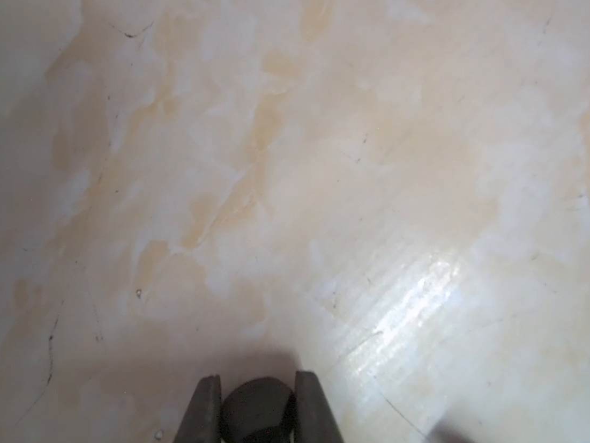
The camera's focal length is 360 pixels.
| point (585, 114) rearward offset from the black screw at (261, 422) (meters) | 0.027 |
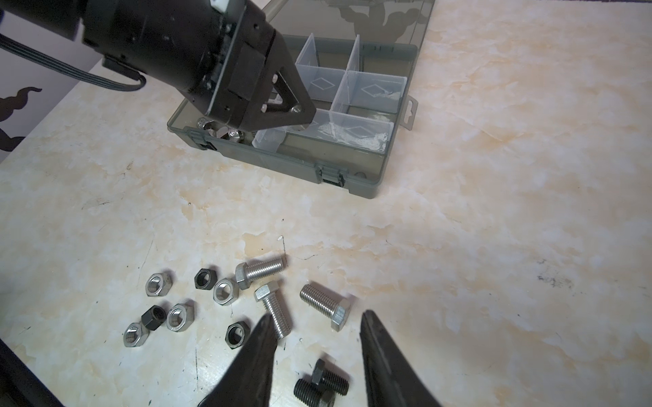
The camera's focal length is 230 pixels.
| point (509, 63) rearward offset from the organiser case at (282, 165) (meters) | 0.047 |
